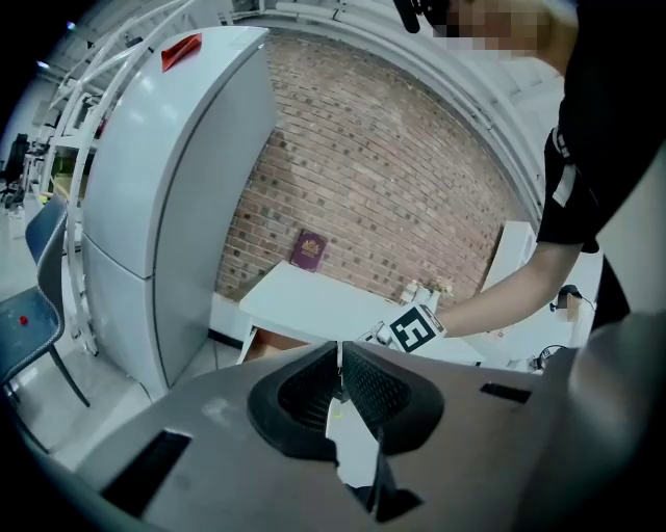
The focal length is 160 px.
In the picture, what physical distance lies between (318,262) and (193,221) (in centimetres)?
67.5

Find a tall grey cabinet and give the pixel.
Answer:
(168, 197)

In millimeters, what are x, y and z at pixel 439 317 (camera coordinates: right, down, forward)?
(192, 95, 254)

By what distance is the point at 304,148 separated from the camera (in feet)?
2.566

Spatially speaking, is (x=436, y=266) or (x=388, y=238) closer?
(x=388, y=238)

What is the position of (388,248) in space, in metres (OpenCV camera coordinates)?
(0.349, -0.118, 1.014)

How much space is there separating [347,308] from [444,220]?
1.015m

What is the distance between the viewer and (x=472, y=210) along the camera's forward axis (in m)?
1.056

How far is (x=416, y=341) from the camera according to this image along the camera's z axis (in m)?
0.193

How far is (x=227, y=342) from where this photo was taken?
92.6 centimetres

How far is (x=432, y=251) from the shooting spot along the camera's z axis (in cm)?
107.7

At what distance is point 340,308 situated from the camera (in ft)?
2.038

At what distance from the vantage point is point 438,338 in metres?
0.176

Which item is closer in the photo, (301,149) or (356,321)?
(356,321)

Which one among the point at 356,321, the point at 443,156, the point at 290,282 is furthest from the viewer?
the point at 443,156

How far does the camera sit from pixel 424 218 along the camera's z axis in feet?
3.292

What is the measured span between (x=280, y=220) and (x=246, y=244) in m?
0.254

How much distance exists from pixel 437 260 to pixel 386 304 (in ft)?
1.903
